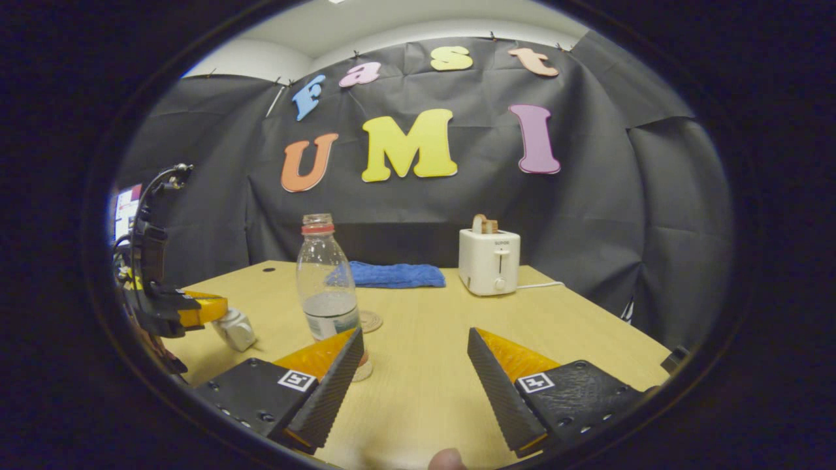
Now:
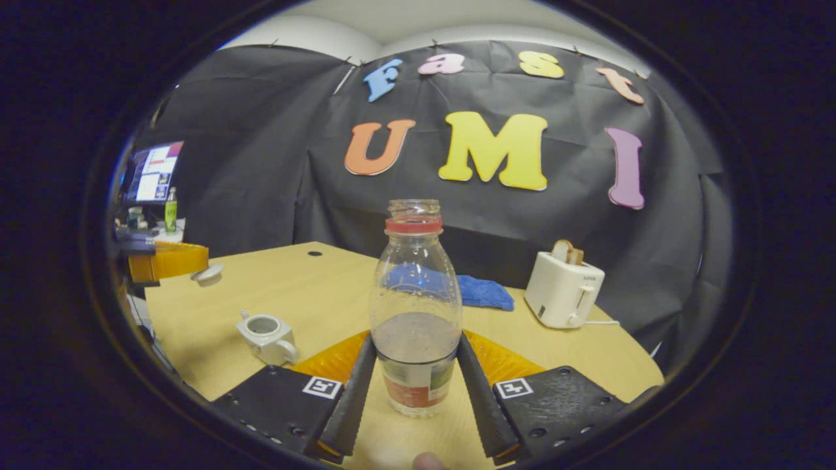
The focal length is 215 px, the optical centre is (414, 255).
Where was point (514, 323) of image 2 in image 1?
[446, 297]
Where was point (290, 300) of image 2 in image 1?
[252, 307]
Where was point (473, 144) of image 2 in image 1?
[388, 146]
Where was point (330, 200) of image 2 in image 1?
[274, 219]
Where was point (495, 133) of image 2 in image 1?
[406, 132]
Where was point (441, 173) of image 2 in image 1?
[364, 177]
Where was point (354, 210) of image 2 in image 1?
[296, 224]
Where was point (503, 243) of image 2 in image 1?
[428, 229]
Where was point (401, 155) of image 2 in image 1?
[328, 167]
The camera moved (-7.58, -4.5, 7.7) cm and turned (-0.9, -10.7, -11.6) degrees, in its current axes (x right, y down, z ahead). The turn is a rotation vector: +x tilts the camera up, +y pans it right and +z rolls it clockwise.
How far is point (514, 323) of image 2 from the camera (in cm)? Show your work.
In image 1: (446, 297)
Lens distortion: too large to triangulate
Depth by eye: about 40.5 cm
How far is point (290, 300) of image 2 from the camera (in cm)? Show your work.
In image 1: (252, 307)
Lens distortion: too large to triangulate
Depth by eye: about 39.1 cm
